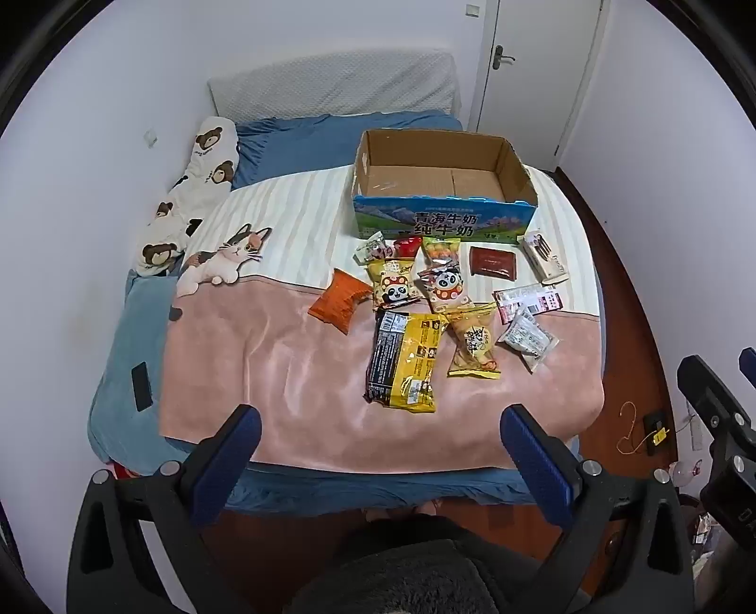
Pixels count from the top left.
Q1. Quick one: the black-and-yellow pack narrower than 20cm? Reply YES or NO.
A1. YES.

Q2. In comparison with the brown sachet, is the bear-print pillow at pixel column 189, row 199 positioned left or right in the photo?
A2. Left.

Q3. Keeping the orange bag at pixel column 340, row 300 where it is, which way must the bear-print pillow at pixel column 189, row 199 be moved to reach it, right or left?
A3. Right.

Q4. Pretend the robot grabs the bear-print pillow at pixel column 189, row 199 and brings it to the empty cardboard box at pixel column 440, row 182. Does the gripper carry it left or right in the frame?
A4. Right.

